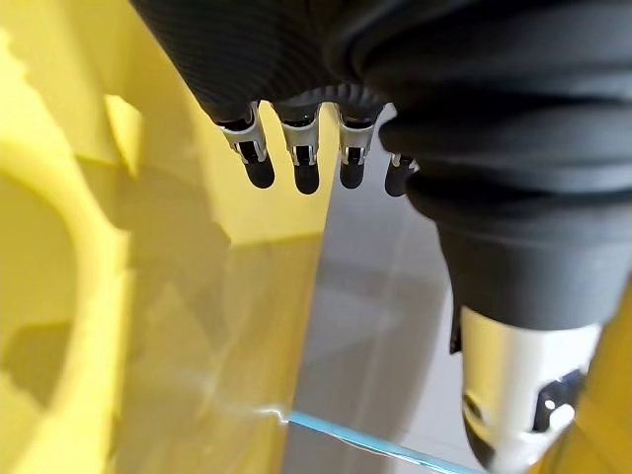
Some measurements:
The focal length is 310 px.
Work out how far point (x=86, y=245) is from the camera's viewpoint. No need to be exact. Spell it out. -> fourteen centimetres
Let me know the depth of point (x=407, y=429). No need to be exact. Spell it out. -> sixty-two centimetres
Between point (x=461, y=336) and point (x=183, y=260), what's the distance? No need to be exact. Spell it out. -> eighteen centimetres
